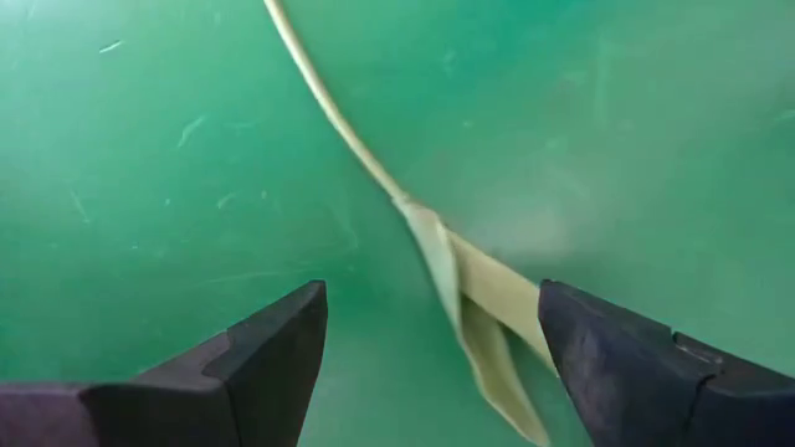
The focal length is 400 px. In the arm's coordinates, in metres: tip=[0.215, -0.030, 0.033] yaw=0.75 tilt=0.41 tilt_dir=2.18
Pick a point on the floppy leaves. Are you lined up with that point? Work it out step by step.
Floppy leaves: at (486, 324)
Spot straight below the gripper: (422, 285)
Gap right in the image ≈ 0.023 m
Gap up in the image ≈ -0.015 m
Image right, in the arm's axes = (cos(yaw), sin(yaw)) = (cos(0.75), sin(0.75)) = (0.732, 0.682)
Image up, in the arm's axes = (-sin(yaw), cos(yaw)) = (-0.682, 0.732)
Move = gap right · image right + gap up · image up = 0.023 · (0.732, 0.682) + (-0.015) · (-0.682, 0.732) = (0.027, 0.005) m
Goal = tip + move = (0.215, -0.030) + (0.027, 0.005) = (0.242, -0.025) m
Distance to move = √(0.027² + 0.005²) = 0.027 m
Lined up (within 0.02 m)? 0.027 ≥ 0.02, so no
